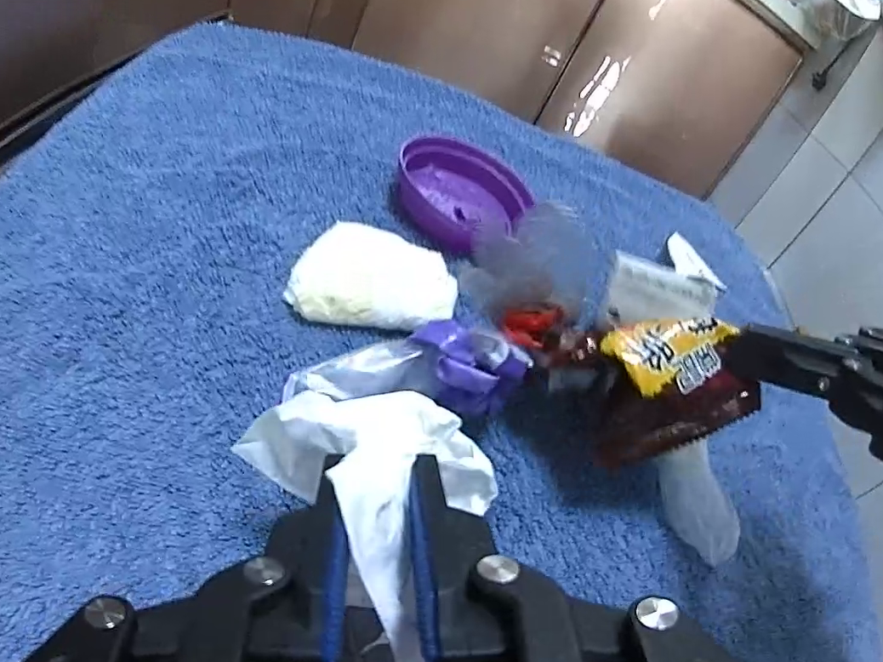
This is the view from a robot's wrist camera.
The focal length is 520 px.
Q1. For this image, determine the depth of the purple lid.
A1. 30.0 centimetres.

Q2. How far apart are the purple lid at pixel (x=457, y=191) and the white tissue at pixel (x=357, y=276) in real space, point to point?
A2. 11.7 centimetres.

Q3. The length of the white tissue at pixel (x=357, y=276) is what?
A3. 7.4 centimetres.

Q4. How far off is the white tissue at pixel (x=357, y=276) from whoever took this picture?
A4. 21.5 centimetres.

